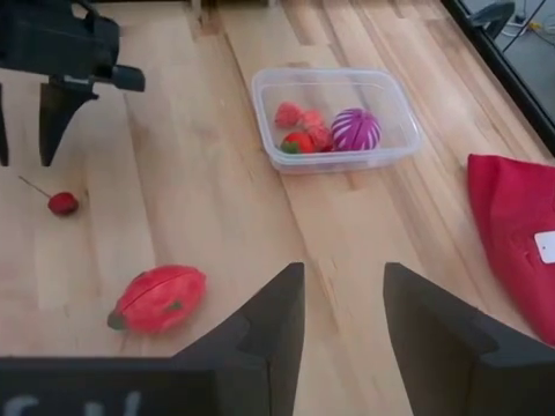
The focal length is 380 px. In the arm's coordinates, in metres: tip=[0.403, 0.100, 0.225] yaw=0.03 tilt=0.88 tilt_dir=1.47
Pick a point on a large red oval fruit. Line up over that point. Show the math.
Large red oval fruit: at (163, 294)
Where the gripper would land: (279, 369)
Error right in the picture ≈ -0.095 m
Error up in the picture ≈ 0.045 m
Picture right, in the arm's axes = (cos(yaw), sin(yaw)) = (cos(0.03), sin(0.03)) = (1.000, 0.030)
Picture up, in the arm's axes = (-sin(yaw), cos(yaw)) = (-0.030, 1.000)
Move = error right * picture right + error up * picture up = -0.095 * (1.000, 0.030) + 0.045 * (-0.030, 1.000) = (-0.096, 0.042) m
New position = tip + move = (0.403, 0.100) + (-0.096, 0.042) = (0.307, 0.142) m
Length of the move = sqrt((-0.096)^2 + 0.042^2) = 0.105 m
Lined up to begin with (within 0.02 m)? 0.105 >= 0.02, so no
